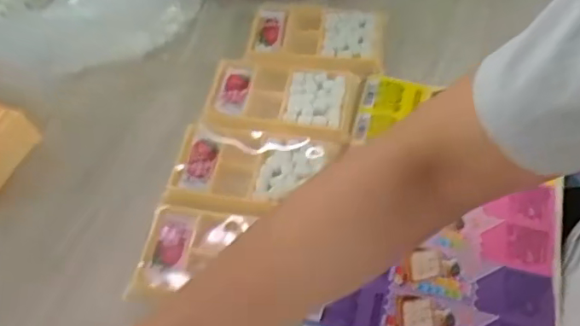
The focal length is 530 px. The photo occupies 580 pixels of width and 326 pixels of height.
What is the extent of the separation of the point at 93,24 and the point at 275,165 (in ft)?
0.726

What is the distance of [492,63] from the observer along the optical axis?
27.0cm

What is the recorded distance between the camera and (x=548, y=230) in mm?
413

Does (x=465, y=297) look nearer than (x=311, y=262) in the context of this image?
No

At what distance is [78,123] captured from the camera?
50.3 cm

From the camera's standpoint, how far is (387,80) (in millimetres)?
490

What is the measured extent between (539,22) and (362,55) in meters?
0.267

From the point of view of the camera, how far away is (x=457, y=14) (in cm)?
54.4

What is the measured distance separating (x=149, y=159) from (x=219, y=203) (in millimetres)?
115

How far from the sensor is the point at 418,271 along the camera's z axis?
39.6 centimetres

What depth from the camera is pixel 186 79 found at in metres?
0.522

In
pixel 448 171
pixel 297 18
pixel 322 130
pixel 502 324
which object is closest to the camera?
pixel 448 171

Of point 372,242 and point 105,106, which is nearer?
point 372,242

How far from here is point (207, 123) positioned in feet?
1.498

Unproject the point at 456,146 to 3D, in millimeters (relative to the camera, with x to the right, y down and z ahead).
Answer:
(89, -9, 284)

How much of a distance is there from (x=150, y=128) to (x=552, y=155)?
0.372 m

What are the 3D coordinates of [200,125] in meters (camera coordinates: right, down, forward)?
(-0.076, -0.032, 0.456)

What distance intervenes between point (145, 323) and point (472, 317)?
0.226 metres

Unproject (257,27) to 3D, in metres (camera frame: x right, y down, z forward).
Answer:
(-0.033, -0.135, 0.532)

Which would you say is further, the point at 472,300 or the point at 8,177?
the point at 8,177

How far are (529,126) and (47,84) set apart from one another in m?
0.423

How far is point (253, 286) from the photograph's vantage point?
296 mm

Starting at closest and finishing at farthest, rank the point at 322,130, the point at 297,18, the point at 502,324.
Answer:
1. the point at 502,324
2. the point at 322,130
3. the point at 297,18
